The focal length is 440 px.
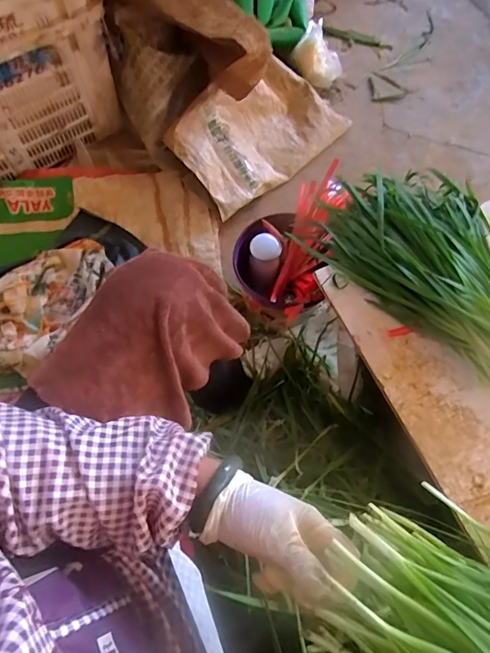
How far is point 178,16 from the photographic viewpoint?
1.05 m

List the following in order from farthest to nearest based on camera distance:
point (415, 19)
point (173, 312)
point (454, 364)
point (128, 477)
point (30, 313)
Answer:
point (415, 19), point (30, 313), point (454, 364), point (173, 312), point (128, 477)

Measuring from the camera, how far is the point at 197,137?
3.666 feet

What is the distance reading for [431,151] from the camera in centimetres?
126.6

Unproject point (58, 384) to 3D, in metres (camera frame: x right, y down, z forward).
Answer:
(-0.195, 0.061, 0.459)

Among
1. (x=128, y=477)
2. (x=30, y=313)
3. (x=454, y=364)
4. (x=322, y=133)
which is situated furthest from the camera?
(x=322, y=133)

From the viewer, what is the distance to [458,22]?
1554mm

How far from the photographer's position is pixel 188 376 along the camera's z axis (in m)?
0.53

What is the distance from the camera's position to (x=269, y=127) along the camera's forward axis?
4.010ft

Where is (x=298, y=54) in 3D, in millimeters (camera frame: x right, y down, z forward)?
(161, -815, 1313)

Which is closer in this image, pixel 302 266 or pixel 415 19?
pixel 302 266

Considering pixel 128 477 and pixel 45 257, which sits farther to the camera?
pixel 45 257

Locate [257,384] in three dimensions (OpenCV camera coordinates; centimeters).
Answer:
(2.4, 10.9, 83.3)

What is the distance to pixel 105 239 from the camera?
3.528 ft

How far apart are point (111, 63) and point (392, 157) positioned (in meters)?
0.80

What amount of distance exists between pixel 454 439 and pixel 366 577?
0.34 metres

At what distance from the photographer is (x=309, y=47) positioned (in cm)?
129.2

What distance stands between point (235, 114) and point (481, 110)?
766 millimetres

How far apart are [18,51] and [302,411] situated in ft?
3.00

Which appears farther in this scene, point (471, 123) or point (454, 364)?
point (471, 123)

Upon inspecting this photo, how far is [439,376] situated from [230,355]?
30.8cm

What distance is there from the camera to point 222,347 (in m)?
0.56

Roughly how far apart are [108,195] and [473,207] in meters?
0.85
